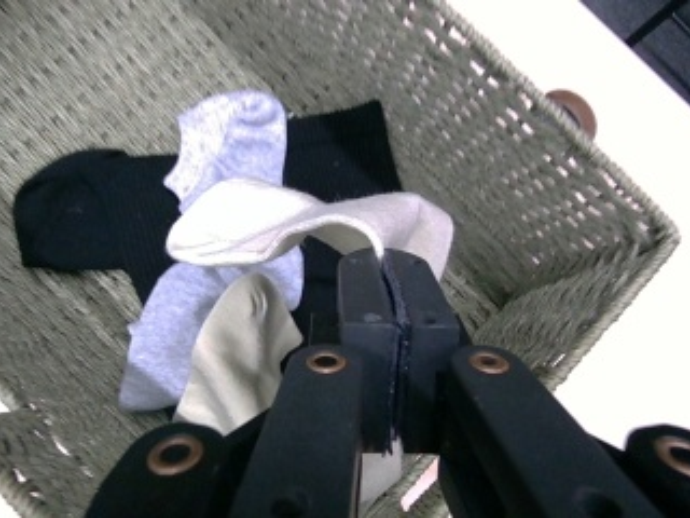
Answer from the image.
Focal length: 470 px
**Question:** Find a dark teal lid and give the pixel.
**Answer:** no dark teal lid in view

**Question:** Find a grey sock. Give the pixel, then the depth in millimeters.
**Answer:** (229,134), 281 mm

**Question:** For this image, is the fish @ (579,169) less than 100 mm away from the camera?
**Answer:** fish not visible

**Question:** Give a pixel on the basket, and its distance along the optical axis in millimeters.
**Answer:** (529,139), 229 mm

